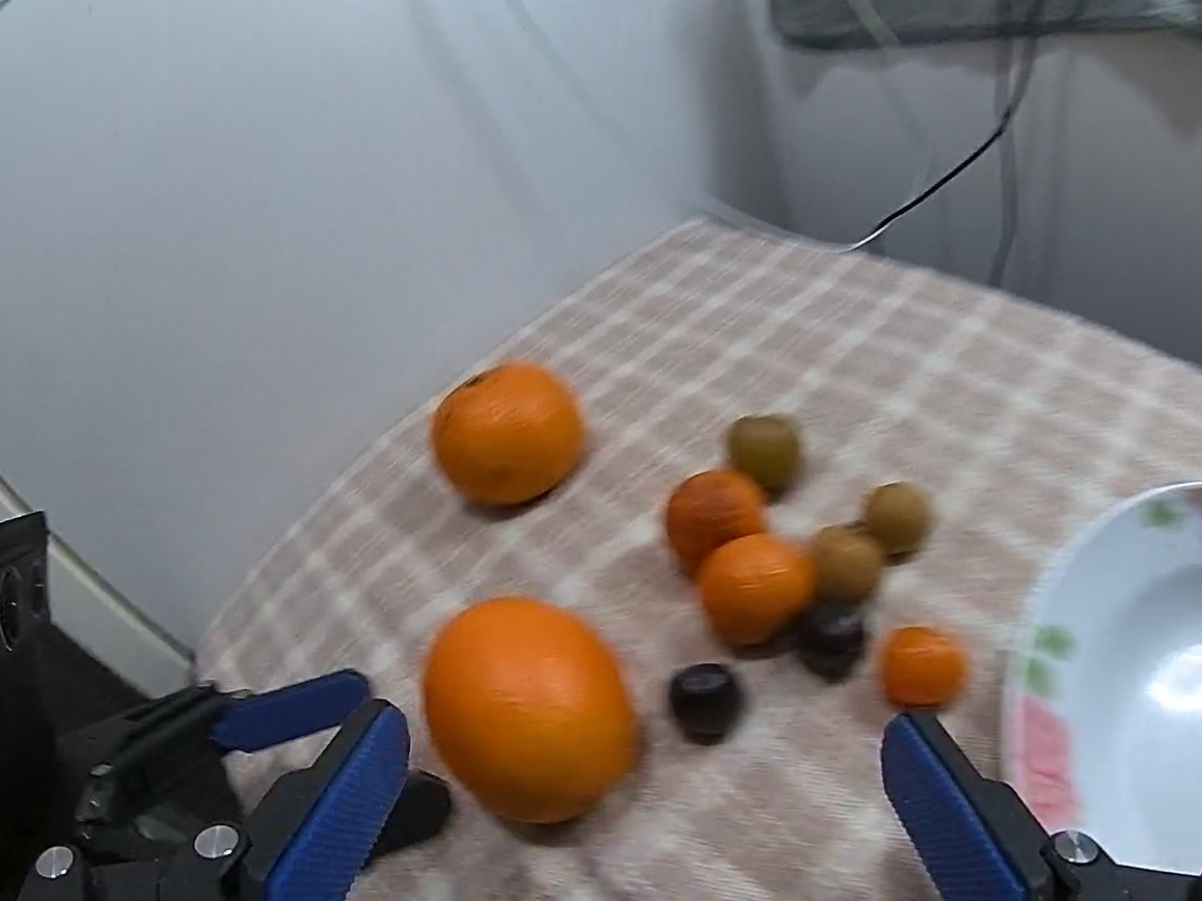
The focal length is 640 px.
Question: Is the sign of range_to(the big oval orange at (530, 705)) minus range_to(the rounder orange at (509, 433)) positive or negative?
Answer: negative

Question: If a cord tied at the lens exactly reached the rounder orange at (509, 433), would it be too short for the big oval orange at (530, 705)?
Answer: no

